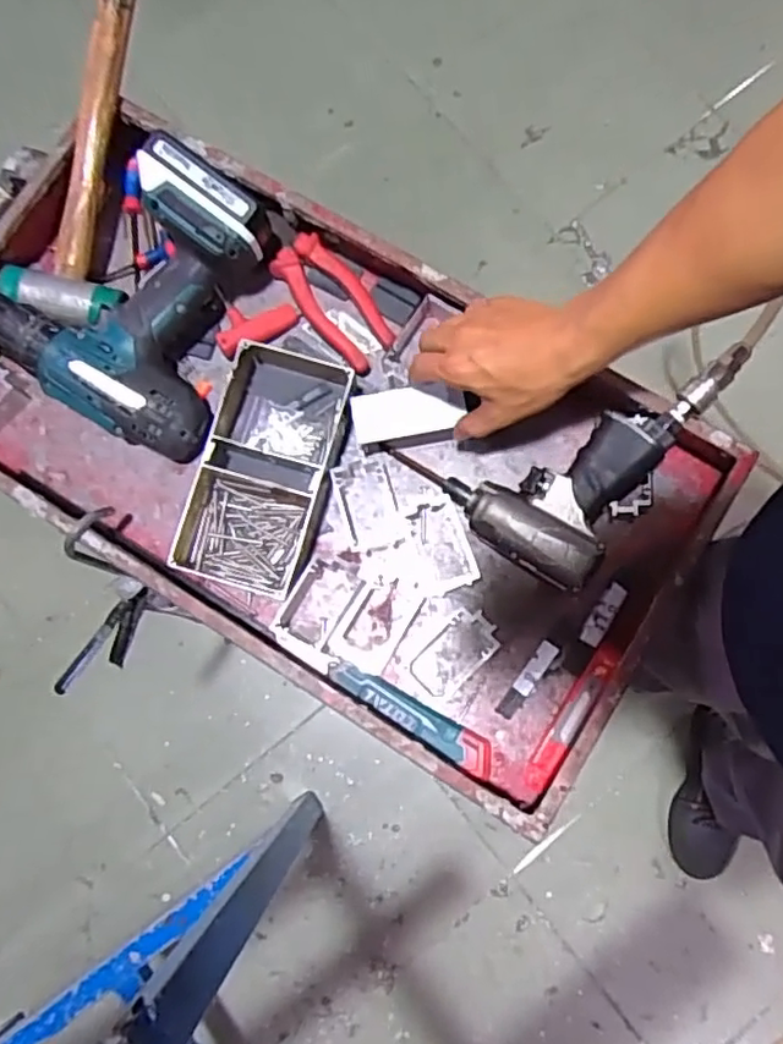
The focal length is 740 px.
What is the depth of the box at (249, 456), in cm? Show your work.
Opposite edges: (305, 355), (228, 586)
True size across the view ~ 20.9 cm
Size in the image = sqrt((305 - 228)**2 + (586 - 355)**2) = 243 px
Distance = focal length * true size / size in the image = 740 * 20.9 / 243 = 63.6 cm
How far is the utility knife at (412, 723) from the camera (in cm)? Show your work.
Opposite edges: (330, 666), (489, 765)
True size across the view ~ 15.4 cm
Size in the image = sqrt((489 - 330)**2 + (765 - 666)**2) = 187 px
Distance = focal length * true size / size in the image = 740 * 15.4 / 187 = 60.9 cm
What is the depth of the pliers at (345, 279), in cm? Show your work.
Opposite edges: (286, 245), (386, 350)
True size across the view ~ 13.3 cm
Size in the image = sqrt((386 - 286)**2 + (350 - 245)**2) = 145 px
Distance = focal length * true size / size in the image = 740 * 13.3 / 145 = 67.9 cm
